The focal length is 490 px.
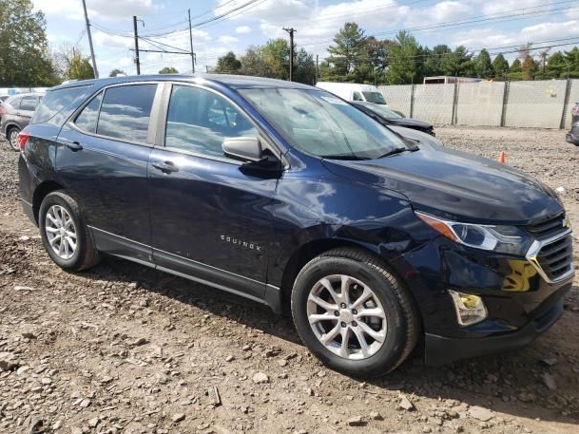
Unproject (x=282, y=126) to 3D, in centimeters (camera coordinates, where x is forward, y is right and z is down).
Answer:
(334, -5, -62)

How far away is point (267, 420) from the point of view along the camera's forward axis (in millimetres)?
2641

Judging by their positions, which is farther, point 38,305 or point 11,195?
point 11,195

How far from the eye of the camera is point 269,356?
325 cm

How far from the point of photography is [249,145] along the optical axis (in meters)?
3.13

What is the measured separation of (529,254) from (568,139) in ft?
34.6

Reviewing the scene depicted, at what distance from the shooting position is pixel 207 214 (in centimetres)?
339

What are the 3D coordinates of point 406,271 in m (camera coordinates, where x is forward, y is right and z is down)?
(2.67, 0.64, 0.30)

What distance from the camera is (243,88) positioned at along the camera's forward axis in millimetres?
3613

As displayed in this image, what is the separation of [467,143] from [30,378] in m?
15.7

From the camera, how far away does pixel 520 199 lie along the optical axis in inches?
114

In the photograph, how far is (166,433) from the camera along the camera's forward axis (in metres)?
2.52

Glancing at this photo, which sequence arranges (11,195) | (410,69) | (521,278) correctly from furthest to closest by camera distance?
(410,69) → (11,195) → (521,278)

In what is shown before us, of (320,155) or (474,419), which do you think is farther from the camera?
(320,155)

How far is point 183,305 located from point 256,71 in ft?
248

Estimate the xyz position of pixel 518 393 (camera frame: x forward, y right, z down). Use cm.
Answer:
(288, 136, 105)

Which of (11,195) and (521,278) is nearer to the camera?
(521,278)

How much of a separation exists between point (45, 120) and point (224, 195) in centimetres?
254

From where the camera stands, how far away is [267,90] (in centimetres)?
376

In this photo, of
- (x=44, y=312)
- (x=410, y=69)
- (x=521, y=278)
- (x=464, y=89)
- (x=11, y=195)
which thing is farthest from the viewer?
(x=410, y=69)

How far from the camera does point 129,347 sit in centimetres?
335

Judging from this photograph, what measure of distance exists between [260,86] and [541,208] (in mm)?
2157

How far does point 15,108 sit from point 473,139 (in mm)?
15760
